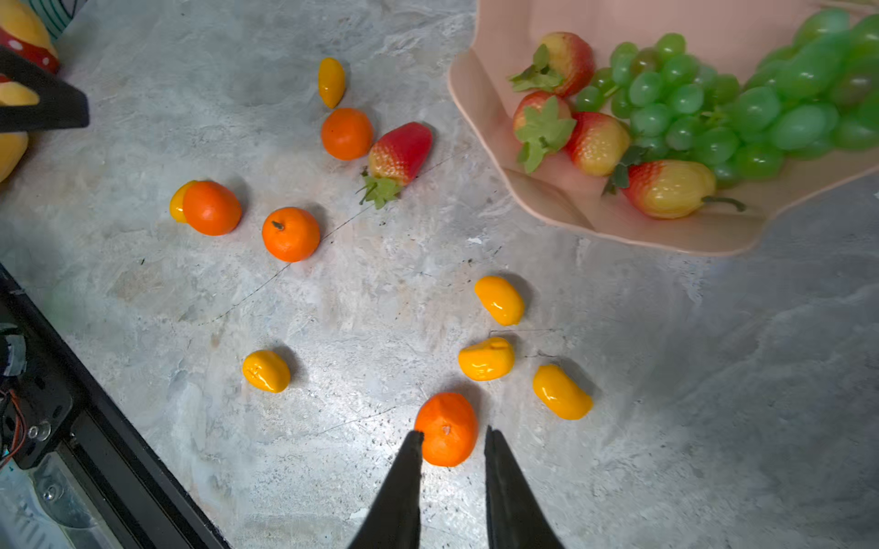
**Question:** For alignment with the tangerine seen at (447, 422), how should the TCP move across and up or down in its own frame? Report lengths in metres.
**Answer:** Left 0.001 metres, down 0.081 metres.

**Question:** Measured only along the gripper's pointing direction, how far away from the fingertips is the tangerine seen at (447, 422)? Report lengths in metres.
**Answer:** About 0.074 metres.

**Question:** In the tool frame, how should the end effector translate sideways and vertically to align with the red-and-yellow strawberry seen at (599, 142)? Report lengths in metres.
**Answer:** Right 0.100 metres, up 0.068 metres.

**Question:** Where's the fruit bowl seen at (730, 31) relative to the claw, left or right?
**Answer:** Right.

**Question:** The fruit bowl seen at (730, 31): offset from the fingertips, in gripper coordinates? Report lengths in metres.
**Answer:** Right 0.203 metres, up 0.134 metres, forward 0.211 metres.

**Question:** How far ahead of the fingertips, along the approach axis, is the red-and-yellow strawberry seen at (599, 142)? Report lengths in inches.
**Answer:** About 6.3 inches.

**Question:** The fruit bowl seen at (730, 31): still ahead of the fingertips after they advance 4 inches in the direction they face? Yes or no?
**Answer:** Yes.

